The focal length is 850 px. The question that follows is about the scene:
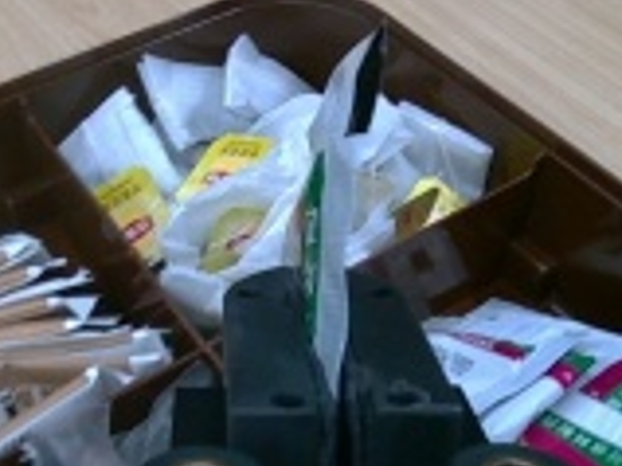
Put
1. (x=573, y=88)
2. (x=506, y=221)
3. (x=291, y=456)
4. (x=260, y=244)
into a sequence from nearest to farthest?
(x=291, y=456)
(x=260, y=244)
(x=506, y=221)
(x=573, y=88)

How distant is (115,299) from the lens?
0.26 metres

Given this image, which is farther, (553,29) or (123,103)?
(553,29)

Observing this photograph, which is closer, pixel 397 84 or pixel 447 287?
pixel 447 287

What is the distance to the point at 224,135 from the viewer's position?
0.991 ft

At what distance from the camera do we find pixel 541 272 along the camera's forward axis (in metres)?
0.29

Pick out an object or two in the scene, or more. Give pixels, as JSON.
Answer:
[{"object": "thin white-and-green sachet", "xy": [314, 221]}]

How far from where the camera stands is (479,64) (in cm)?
40.2

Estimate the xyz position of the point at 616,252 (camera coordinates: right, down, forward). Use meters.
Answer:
(0.090, 0.006, 0.262)

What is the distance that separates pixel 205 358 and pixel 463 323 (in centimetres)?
8.7

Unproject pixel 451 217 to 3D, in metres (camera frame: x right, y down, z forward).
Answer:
(0.042, -0.004, 0.260)

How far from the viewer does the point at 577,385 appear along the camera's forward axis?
0.23 meters

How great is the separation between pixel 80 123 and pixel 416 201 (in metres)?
0.13

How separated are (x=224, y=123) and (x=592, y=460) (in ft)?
0.54

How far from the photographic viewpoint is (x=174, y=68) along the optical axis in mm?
313

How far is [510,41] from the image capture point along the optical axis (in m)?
0.41

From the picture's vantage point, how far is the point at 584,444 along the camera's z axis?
0.22 metres

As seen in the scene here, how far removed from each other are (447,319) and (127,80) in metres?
0.14
